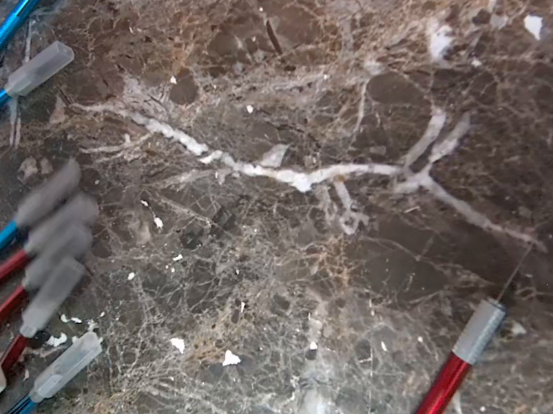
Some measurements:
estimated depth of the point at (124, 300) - 22.6 cm.
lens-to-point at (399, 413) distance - 16.7 cm.
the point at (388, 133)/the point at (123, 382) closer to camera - The point at (388, 133).
